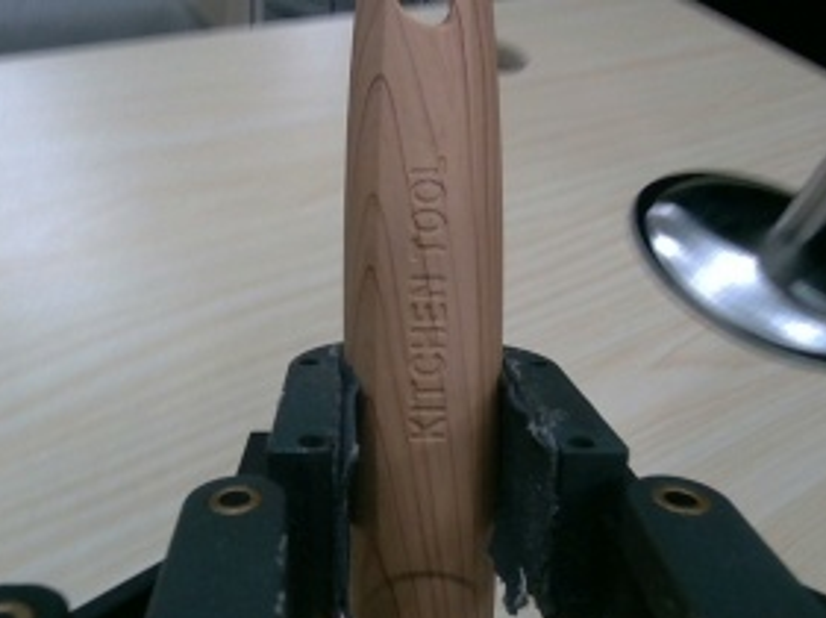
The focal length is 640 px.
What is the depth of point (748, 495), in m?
0.23
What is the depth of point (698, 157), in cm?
38.8
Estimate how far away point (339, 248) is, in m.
0.29
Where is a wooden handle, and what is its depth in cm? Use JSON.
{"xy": [424, 133], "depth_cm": 9.0}
